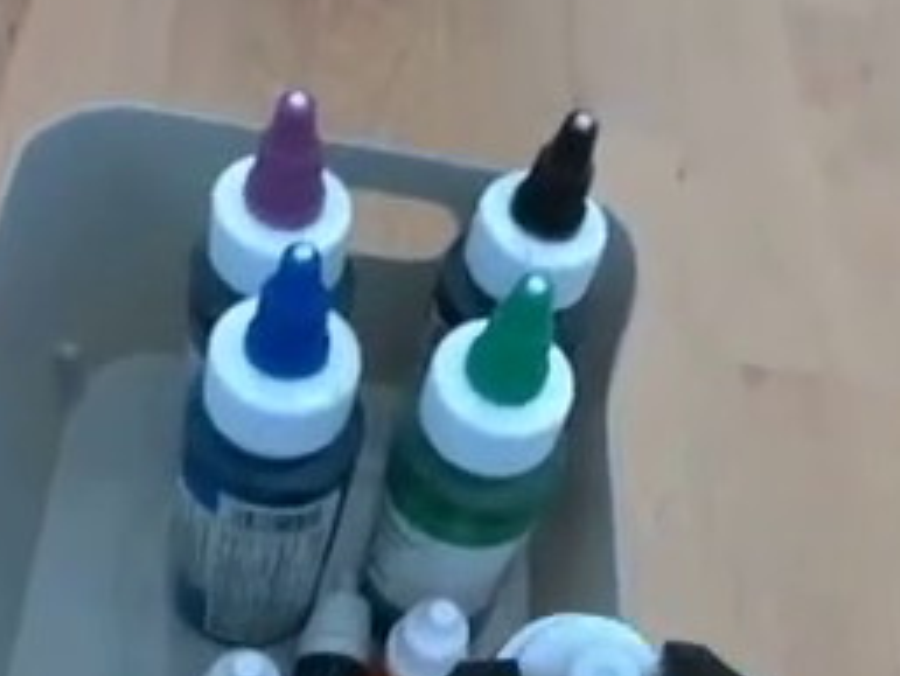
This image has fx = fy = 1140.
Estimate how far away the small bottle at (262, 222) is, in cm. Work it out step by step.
Real size ~ 2.7 cm
Edges: (207, 220), (347, 226)
Size in the image = sqrt((347 - 207)**2 + (226 - 220)**2) = 140 px
Depth = focal length * real size / size in the image = 1140 * 2.7 / 140 = 22.0 cm
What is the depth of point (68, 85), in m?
0.356
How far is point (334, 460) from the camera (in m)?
0.216
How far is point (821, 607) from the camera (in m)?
0.320
